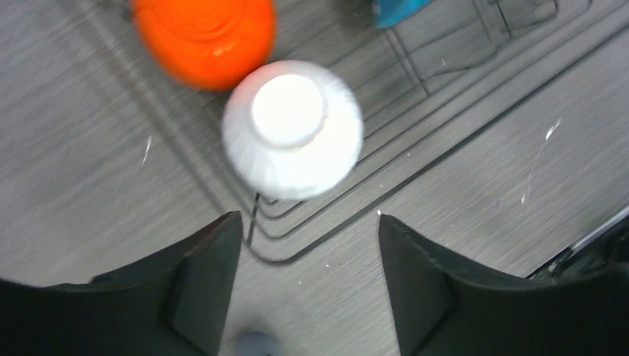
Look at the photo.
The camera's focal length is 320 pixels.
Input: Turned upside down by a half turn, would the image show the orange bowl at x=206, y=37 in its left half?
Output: no
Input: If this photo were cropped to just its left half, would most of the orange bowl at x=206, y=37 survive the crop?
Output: yes
